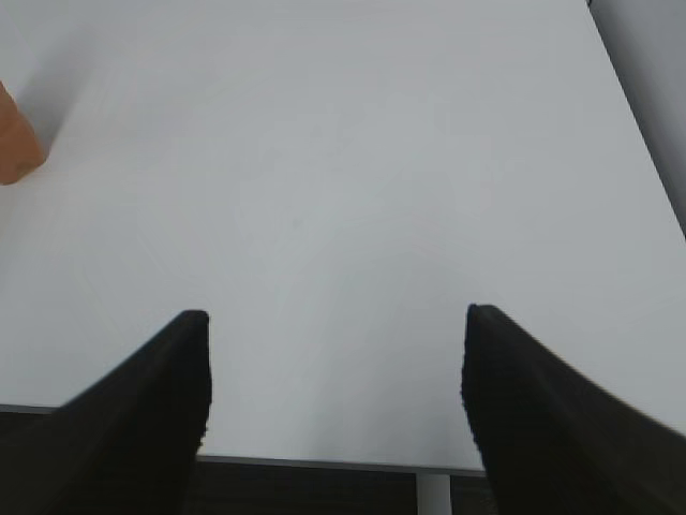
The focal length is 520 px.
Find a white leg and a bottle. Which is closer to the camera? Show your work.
White leg: pixel (433, 493), depth ≈ 34.8 cm
Bottle: pixel (17, 145), depth ≈ 39.4 cm
Compare the depths: 34.8 < 39.4
Answer: white leg
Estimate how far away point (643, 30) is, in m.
0.549
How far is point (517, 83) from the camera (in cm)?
53.0
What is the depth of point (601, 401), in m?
0.081
